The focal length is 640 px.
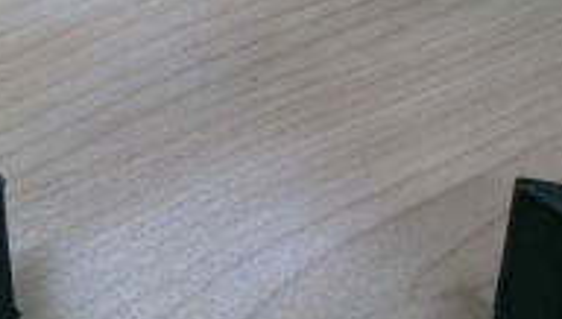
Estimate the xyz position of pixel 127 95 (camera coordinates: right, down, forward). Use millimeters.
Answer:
(-30, -12, 121)

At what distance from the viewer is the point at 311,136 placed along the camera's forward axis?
0.395ft

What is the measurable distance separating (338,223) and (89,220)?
0.141 feet

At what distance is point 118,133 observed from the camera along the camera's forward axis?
11.6 centimetres

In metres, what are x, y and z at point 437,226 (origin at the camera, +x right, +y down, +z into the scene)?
(0.026, 0.012, 0.114)

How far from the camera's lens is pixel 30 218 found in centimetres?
10.6

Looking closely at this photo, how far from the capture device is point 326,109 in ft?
0.41

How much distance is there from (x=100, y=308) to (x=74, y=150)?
0.03m

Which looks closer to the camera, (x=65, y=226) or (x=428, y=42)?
(x=65, y=226)

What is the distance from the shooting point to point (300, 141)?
4.70 inches

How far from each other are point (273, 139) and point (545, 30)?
64 mm

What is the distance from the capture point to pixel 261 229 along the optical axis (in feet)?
0.36

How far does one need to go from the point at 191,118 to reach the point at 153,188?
16mm

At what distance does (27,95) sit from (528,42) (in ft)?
0.33

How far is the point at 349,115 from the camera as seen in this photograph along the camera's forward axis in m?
0.12

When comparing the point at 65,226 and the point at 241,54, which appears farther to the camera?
the point at 241,54

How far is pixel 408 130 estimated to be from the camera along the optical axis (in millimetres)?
123

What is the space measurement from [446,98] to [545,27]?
30 millimetres

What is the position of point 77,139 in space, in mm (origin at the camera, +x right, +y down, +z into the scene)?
(-38, -4, 114)

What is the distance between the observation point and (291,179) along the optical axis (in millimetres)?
115

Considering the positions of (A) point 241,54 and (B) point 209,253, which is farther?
(A) point 241,54
